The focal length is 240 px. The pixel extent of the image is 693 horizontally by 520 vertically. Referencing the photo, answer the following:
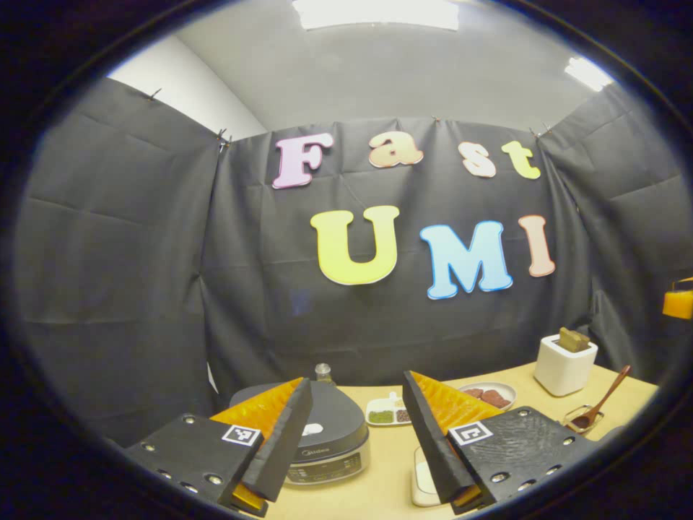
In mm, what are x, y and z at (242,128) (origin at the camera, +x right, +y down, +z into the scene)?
(-1270, -1799, 2142)

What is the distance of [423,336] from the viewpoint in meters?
0.810

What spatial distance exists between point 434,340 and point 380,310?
25.9 cm

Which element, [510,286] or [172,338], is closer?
[172,338]

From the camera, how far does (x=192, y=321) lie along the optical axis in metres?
0.812

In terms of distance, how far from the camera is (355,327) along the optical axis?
2.776 ft

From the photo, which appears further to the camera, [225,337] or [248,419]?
[225,337]

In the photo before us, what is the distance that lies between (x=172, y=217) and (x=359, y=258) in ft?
2.808

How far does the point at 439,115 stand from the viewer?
218.9cm

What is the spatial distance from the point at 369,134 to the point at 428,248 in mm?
733

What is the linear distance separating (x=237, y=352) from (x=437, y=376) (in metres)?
0.863

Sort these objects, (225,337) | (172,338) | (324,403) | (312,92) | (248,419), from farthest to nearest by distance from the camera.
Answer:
(312,92) > (225,337) > (172,338) > (324,403) > (248,419)

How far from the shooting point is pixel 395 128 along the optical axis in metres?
1.023

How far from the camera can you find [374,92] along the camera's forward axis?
6.471ft

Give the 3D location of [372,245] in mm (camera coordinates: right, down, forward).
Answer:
(100, -63, 894)

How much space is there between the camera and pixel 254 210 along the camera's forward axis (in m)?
0.980

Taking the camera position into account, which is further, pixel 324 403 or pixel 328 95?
pixel 328 95

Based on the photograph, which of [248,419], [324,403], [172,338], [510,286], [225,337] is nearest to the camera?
[248,419]

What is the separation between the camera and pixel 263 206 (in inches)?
38.58

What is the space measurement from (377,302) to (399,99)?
2.686m

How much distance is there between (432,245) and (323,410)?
0.766 metres

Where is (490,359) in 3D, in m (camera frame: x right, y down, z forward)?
(0.606, 0.480, 0.750)

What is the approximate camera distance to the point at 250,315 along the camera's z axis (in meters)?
0.885
